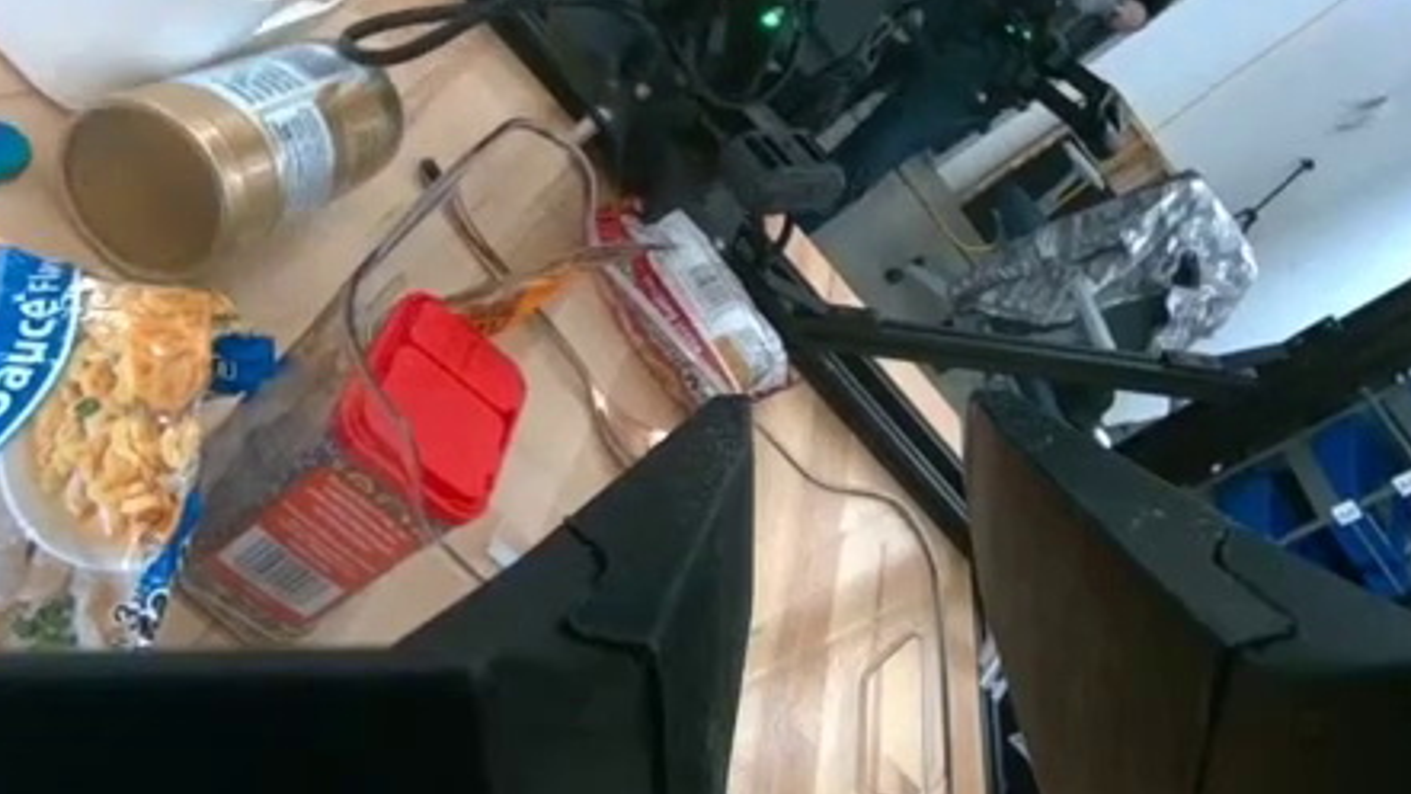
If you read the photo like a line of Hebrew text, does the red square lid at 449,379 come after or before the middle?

after

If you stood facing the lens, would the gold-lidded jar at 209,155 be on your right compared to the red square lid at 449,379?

yes

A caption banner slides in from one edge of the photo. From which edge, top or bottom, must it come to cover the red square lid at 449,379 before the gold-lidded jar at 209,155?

bottom

